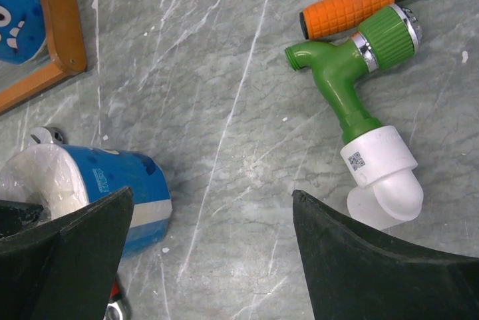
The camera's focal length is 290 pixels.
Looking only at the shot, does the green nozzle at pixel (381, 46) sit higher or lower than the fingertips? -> In the shot, the green nozzle at pixel (381, 46) appears higher than the fingertips.
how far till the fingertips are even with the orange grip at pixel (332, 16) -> 13.3 cm in the pointing direction.
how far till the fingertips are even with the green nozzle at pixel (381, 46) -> 9.6 cm in the pointing direction.
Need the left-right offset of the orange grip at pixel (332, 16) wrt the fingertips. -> Roughly 8.7 cm to the right for the orange grip at pixel (332, 16).
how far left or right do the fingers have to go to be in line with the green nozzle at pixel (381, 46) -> About 11.1 cm to the right.
